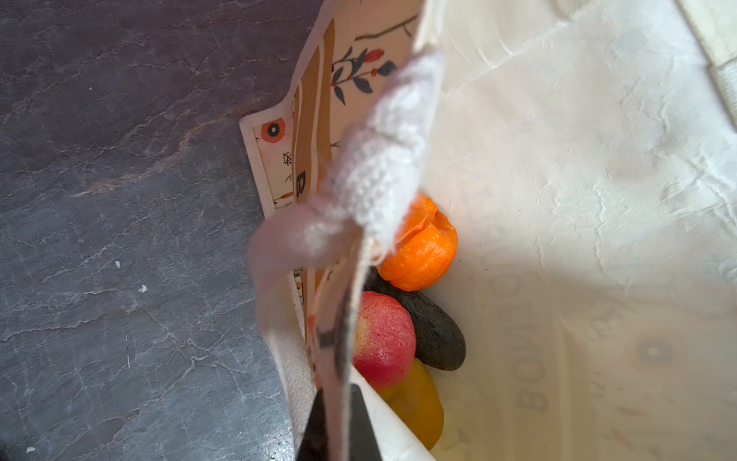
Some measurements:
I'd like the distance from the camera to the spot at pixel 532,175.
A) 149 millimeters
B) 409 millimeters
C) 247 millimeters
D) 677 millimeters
C
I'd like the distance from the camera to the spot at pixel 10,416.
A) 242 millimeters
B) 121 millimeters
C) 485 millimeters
A
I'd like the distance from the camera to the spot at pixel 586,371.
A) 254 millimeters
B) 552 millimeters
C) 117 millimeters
A
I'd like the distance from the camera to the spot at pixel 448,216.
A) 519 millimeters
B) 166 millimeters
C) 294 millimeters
C
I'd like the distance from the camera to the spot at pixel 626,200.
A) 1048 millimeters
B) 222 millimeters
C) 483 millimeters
B
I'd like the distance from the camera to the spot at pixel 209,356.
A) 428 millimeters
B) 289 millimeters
B
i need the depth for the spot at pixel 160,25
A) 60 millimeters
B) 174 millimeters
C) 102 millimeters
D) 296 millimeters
D
